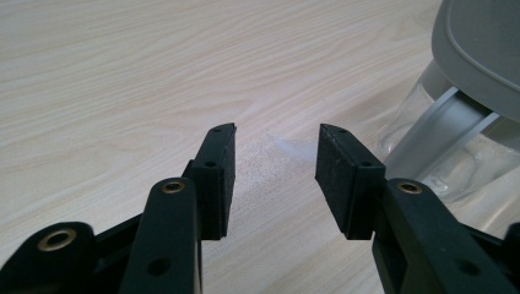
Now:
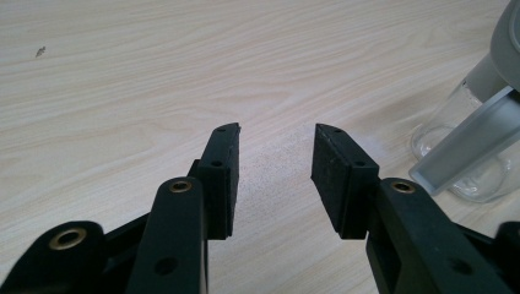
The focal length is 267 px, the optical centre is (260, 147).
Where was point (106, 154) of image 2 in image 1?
[58, 182]
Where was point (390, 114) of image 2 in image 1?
[358, 114]
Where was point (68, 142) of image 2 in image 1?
[17, 173]
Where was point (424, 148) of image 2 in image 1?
[390, 149]
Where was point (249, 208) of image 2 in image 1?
hidden
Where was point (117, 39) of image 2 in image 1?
[73, 57]
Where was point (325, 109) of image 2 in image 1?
[290, 115]
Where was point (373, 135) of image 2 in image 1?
hidden
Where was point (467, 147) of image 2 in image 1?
[421, 152]
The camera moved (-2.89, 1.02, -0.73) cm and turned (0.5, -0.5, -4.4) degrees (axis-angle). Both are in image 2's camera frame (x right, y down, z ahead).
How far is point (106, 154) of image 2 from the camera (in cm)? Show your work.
Same point in image 1: (58, 182)
Lens distortion: small
With the camera's turn undone = (58, 182) rotated by (-0.5, 0.5, 4.4) degrees = (59, 169)
Shift in x = 59 - 106 = -47 px
Pixels from centre = 59 - 260 = -201 px
Depth = (focal length × move right - pixels from centre × move ahead) / shift = (267 × (-2.89) - (-201) × (-0.73)) / (-47) = (-771.63 - 146.73) / (-47) = -918.36 / (-47) = 19.5 cm
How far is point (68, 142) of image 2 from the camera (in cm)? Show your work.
Same point in image 1: (17, 173)
Lens distortion: small
With the camera's turn undone = (17, 173) rotated by (-0.5, 0.5, 4.4) degrees = (20, 157)
Shift in x = 20 - 68 = -48 px
Pixels from centre = 20 - 260 = -240 px
Depth = (focal length × move right - pixels from centre × move ahead) / shift = (267 × (-2.89) - (-240) × (-0.73)) / (-48) = (-771.63 - 175.2) / (-48) = -946.83 / (-48) = 19.7 cm
